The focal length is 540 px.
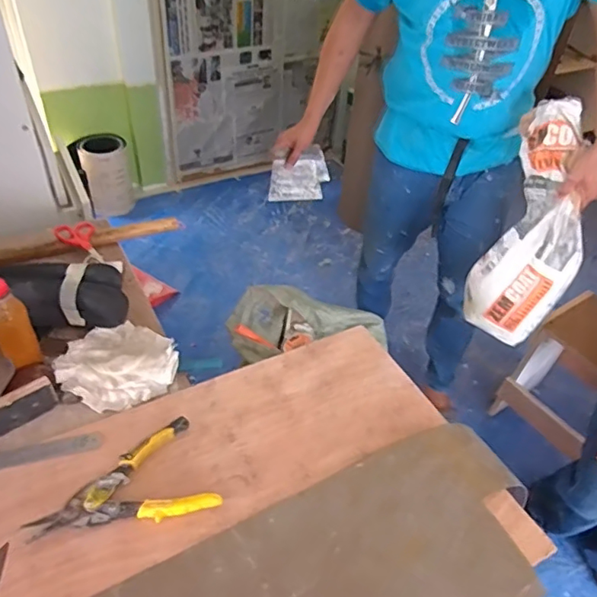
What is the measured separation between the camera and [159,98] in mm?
2350

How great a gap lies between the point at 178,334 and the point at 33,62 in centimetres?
116.9

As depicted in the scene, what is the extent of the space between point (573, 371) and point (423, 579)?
1.338 meters

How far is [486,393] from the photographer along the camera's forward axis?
1.833 meters

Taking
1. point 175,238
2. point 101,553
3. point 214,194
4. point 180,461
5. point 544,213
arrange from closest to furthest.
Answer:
point 101,553 → point 180,461 → point 544,213 → point 175,238 → point 214,194

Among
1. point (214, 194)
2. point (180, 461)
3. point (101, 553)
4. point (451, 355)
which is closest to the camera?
point (101, 553)

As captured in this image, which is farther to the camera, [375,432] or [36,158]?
[36,158]

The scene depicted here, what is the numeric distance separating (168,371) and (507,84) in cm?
87.7

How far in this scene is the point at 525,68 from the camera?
3.588ft

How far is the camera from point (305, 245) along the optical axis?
2.383 metres

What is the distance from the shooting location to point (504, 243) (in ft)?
3.803

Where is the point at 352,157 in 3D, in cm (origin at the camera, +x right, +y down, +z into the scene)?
(23.0, -60.6, 230.6)

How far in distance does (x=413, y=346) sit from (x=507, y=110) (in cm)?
100.6

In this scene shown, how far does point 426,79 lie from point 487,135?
0.200m

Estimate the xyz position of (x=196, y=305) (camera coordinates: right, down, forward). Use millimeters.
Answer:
(-395, 28, 2072)

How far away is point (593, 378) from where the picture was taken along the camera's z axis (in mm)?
1725

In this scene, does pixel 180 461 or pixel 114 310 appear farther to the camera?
pixel 114 310

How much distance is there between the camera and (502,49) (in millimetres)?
1058

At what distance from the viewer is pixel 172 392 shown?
2.782ft

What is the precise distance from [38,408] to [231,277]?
4.706 feet

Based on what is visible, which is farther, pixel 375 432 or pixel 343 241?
pixel 343 241

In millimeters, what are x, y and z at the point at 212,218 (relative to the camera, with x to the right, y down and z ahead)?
(-393, -369, 2469)

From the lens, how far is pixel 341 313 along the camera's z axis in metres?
1.264
